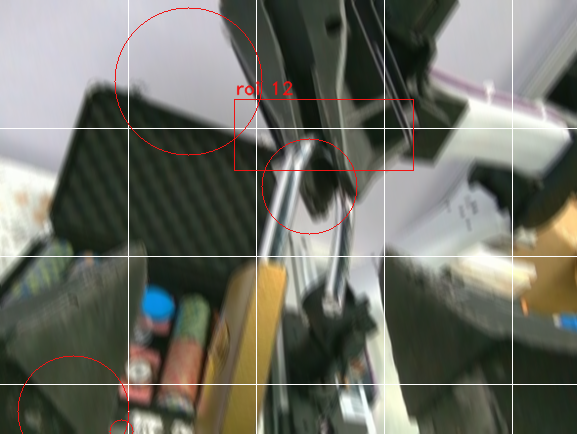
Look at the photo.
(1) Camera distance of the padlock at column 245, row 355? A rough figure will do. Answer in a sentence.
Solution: The camera is separated from the padlock at column 245, row 355 by 10 cm.
